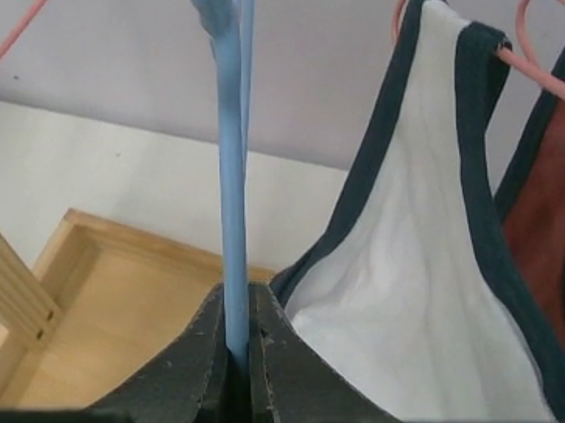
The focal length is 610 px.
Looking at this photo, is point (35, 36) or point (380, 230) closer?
point (380, 230)

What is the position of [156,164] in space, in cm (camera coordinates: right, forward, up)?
(-15.2, 73.0, 5.7)

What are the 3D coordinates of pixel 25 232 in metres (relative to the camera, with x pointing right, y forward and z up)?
(-0.292, 0.678, -0.024)

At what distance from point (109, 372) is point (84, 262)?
0.410 ft

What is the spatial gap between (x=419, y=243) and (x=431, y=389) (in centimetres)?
7.2

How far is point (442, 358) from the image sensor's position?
0.946 ft

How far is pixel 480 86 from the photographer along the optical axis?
0.24 m

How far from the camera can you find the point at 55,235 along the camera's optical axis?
2.023 ft

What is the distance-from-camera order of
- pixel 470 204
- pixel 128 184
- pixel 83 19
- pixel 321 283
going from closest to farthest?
1. pixel 470 204
2. pixel 321 283
3. pixel 83 19
4. pixel 128 184

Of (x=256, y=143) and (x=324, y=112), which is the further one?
(x=256, y=143)

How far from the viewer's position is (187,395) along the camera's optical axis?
80 mm

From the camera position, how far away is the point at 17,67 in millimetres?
732

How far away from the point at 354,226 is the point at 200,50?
1.116 feet

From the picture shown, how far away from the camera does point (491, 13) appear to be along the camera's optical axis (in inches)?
20.32

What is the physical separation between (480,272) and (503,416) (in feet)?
0.19

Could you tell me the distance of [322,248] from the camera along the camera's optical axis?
1.285ft

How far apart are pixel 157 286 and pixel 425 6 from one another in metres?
0.45

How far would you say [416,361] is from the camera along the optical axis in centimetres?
31.7

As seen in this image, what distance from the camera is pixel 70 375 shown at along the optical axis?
0.59 metres

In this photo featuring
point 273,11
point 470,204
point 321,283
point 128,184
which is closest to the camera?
point 470,204

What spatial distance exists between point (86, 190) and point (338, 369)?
1.434 ft

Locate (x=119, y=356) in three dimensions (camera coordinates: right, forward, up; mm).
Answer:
(-163, 599, -145)

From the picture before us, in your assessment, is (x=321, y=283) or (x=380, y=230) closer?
(x=380, y=230)
